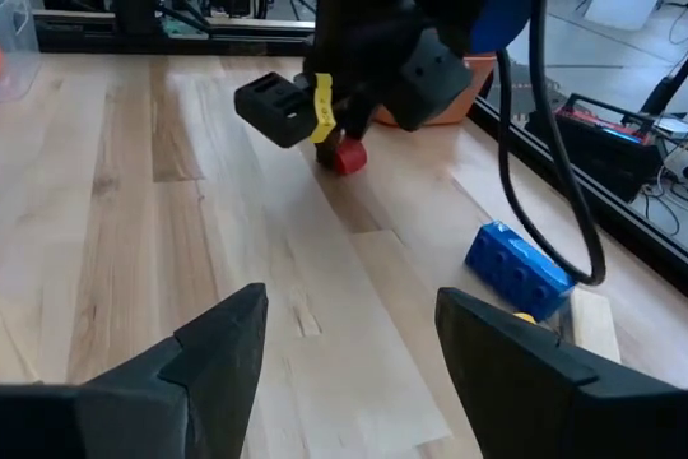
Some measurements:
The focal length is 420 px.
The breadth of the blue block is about 4 centimeters.
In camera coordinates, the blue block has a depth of 27 centimeters.
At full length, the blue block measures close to 6 centimeters.
